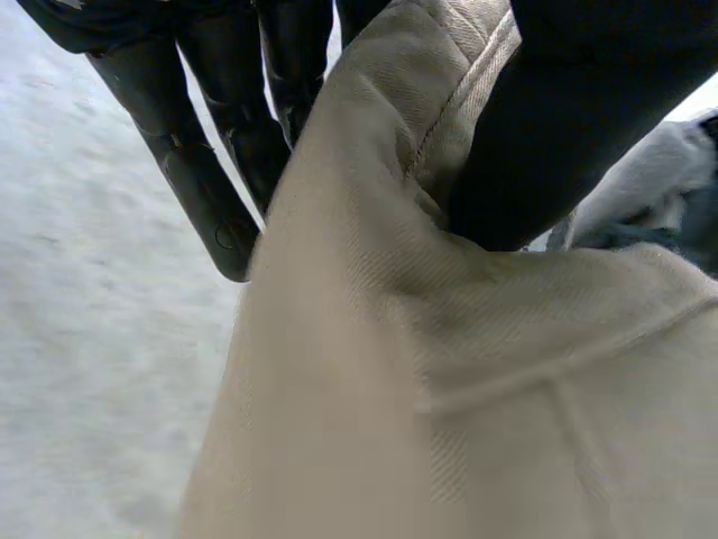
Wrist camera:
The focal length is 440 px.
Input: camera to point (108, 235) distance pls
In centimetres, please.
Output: 53.7
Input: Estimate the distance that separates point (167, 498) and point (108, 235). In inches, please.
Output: 12.5
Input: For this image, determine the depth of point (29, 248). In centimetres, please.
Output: 48.2
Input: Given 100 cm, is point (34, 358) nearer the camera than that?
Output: yes
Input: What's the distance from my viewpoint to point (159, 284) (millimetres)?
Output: 558
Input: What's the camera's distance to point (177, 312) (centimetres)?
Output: 56.2
